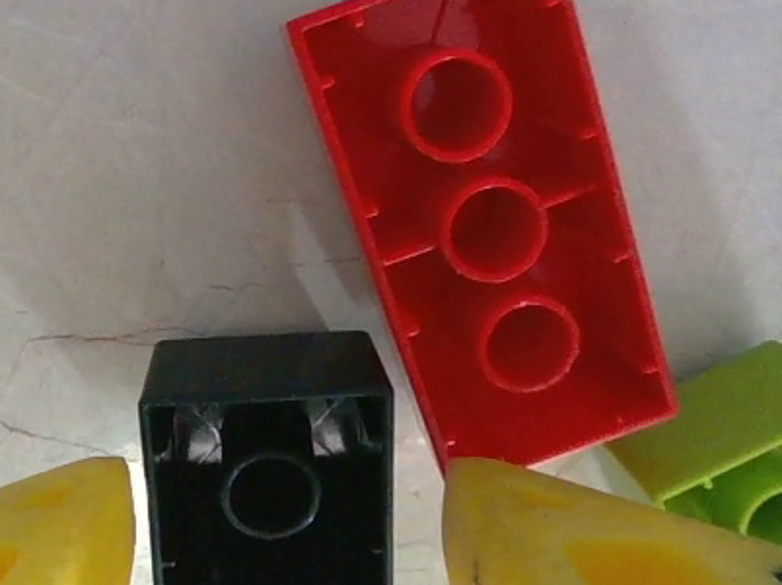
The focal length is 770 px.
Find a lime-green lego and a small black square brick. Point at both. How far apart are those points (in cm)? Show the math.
Lime-green lego: at (773, 451), depth ≈ 10.6 cm
Small black square brick: at (263, 430), depth ≈ 9.6 cm
Offset in the image plane ≈ 7.2 cm
Depth offset = 10.6 - 9.6 = 1.0 cm
Total distance = √(offset in the image plane² + depth offset²) = √(7.2² + 1.0²) = 7.3 cm
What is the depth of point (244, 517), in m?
0.10
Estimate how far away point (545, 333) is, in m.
0.10
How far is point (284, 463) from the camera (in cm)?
9.8
